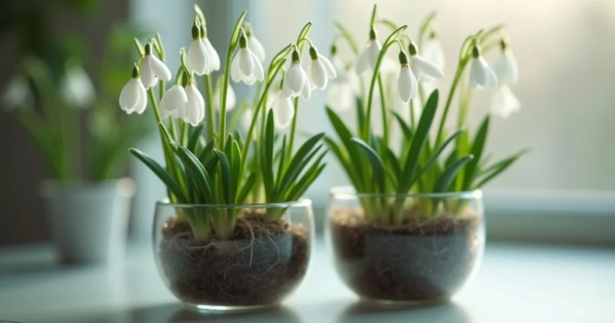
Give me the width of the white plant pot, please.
10.6 cm
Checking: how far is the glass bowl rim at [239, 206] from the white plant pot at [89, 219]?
38.2 cm
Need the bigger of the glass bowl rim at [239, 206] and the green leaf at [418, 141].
the glass bowl rim
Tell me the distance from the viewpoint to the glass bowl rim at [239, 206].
86.9 cm
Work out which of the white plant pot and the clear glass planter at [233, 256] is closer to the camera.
the clear glass planter
